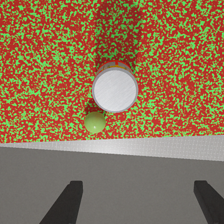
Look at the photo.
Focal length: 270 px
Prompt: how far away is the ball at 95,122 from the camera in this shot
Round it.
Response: 0.51 m

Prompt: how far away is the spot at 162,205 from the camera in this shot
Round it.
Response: 1.70 m

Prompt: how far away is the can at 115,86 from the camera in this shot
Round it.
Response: 0.42 m

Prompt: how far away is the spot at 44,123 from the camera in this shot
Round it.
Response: 0.56 m

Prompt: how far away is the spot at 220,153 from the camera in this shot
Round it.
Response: 0.58 m

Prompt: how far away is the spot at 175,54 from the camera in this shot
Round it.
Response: 0.51 m

